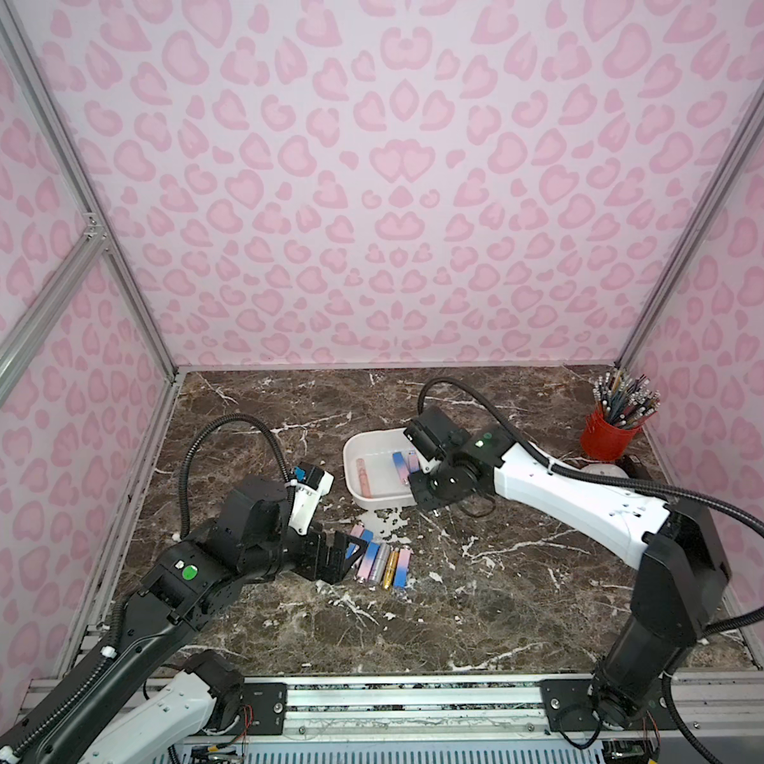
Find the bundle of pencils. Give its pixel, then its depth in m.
(628, 401), 0.926 m
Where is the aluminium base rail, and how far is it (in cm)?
(397, 712), 75.9 cm
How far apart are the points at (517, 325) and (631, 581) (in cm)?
62.1
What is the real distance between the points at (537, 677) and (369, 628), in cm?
28.7
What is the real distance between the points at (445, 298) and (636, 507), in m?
0.735
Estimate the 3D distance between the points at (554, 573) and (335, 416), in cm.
57.5
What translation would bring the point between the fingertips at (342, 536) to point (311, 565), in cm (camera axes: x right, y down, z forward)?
-3.4, 1.0, -10.1
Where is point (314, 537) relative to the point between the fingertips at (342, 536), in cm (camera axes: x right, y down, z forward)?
-2.9, -2.7, -10.3
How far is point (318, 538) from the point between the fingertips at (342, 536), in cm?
11.3
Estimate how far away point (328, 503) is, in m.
0.992
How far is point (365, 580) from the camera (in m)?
0.877
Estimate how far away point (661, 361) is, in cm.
114.8
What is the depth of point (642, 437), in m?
1.095
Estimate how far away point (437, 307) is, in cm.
114.4
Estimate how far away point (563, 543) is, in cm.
92.8
